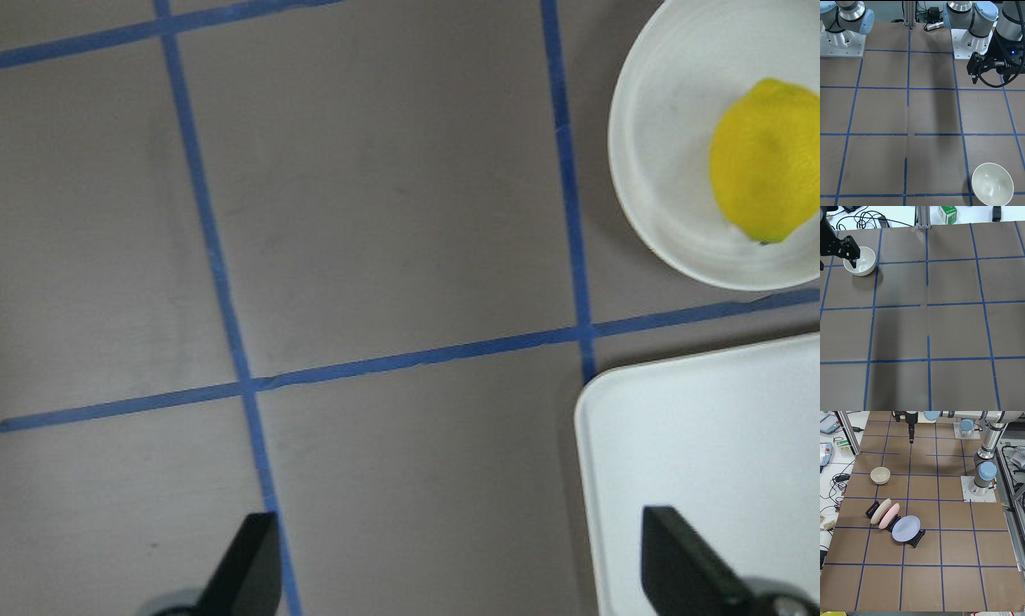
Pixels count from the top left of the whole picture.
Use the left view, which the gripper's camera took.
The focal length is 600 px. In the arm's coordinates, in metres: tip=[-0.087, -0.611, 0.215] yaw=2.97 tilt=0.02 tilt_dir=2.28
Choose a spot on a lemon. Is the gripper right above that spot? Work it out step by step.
Lemon: at (769, 160)
Going straight down, the gripper lands at: (427, 358)
Offset right in the image ≈ 0.191 m
Offset up in the image ≈ 0.114 m
Image right, in the arm's axes = (cos(yaw), sin(yaw)) = (cos(2.97), sin(2.97)) = (-0.985, 0.171)
Image up, in the arm's axes = (-sin(yaw), cos(yaw)) = (-0.171, -0.985)
Move = offset right * image right + offset up * image up = 0.191 * (-0.985, 0.171) + 0.114 * (-0.171, -0.985) = (-0.208, -0.080) m
Target = tip + move = (-0.087, -0.611) + (-0.208, -0.080) = (-0.295, -0.691) m
Distance to move = sqrt((-0.208)^2 + (-0.080)^2) = 0.223 m
Lined up (within 0.02 m)? 0.223 >= 0.02, so no
